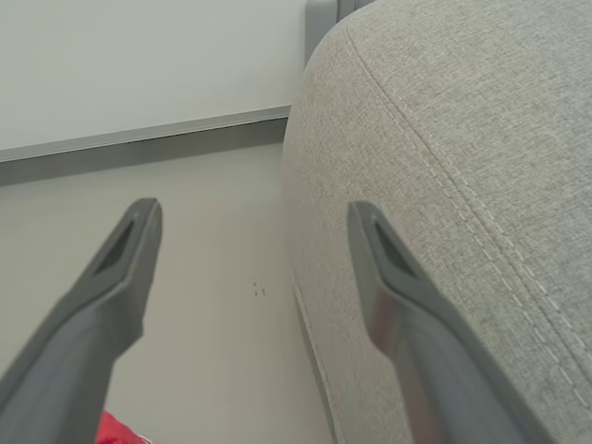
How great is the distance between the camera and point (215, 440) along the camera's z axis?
449 millimetres

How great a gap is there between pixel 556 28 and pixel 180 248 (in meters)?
0.480

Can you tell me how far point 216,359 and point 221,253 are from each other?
0.482 feet

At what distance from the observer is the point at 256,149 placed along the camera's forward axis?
0.750 metres

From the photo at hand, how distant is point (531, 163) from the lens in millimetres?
196

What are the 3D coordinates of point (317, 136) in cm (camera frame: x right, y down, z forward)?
(1.4, -5.6, 30.5)

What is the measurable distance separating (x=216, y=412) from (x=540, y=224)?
385mm

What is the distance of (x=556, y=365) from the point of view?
0.157m

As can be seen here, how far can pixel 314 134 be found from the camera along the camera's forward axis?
31.1cm

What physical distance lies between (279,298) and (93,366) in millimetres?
494

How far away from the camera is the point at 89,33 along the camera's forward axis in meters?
0.543

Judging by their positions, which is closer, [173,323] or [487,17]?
[487,17]

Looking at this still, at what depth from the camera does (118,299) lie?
8.1cm

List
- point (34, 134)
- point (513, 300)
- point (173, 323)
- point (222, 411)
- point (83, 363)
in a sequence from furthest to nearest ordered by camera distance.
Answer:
point (34, 134)
point (173, 323)
point (222, 411)
point (513, 300)
point (83, 363)

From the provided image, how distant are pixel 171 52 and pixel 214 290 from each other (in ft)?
1.025

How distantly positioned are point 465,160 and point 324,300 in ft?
0.419

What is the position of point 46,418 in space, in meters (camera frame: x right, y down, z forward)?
(-0.034, 0.027, 0.061)

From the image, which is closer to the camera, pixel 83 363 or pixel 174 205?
pixel 83 363

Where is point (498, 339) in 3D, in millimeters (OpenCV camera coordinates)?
(70, 41, 172)

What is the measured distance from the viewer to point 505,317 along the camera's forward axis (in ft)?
0.568

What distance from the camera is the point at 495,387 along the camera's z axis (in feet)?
0.226

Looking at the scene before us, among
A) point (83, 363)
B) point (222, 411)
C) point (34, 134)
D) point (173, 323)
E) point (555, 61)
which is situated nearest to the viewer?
point (83, 363)

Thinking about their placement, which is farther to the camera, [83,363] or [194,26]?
[194,26]
